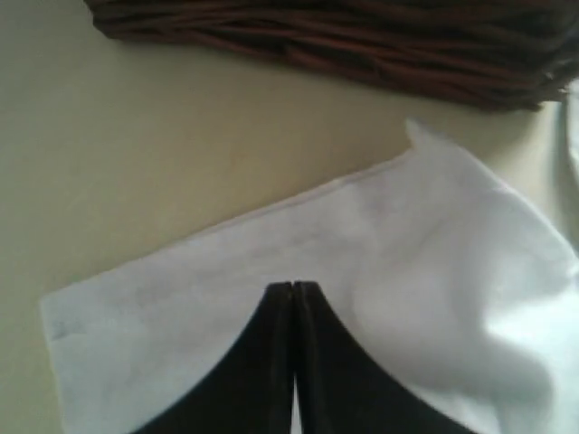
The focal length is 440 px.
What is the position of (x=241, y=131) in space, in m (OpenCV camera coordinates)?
(-0.021, -0.029, 0.198)

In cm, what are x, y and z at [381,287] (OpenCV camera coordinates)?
(3.4, 3.3, 16.3)

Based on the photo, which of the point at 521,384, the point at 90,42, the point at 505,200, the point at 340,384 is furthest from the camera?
the point at 90,42

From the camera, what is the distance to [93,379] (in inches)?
6.28

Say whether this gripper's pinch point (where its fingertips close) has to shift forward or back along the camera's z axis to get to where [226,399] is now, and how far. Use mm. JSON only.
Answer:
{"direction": "back", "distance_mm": 53}

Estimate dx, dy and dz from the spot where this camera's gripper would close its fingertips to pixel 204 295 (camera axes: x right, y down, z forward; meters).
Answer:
(-0.033, 0.005, 0.049)

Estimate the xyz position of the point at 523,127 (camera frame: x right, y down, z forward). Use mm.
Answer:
(97, -29, 185)

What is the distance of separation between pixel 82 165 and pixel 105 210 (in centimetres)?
2.6

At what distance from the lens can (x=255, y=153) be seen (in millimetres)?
192

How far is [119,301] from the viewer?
17.1cm

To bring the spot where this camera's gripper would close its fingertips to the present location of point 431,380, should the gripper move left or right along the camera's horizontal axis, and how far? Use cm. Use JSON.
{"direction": "right", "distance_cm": 4.6}

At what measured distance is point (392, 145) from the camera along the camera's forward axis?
0.615ft

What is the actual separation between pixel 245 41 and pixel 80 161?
9.1 centimetres

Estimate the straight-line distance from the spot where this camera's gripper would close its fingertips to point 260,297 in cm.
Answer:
4.8

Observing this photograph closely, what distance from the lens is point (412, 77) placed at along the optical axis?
0.609 ft

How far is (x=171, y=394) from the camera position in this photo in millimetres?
155

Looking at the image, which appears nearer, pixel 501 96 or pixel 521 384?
pixel 521 384

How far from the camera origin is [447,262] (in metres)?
0.164

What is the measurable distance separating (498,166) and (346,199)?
62mm

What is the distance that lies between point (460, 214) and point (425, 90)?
57mm

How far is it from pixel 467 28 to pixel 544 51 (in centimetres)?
2.8

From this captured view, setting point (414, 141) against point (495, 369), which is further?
point (414, 141)

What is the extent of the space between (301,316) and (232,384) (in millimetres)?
27

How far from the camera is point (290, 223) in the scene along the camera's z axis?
17.7 centimetres

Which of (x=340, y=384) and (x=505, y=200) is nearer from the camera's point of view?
(x=340, y=384)

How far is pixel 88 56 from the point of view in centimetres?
22.5

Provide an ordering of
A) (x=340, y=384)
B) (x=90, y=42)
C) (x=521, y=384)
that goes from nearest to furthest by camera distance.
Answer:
1. (x=340, y=384)
2. (x=521, y=384)
3. (x=90, y=42)
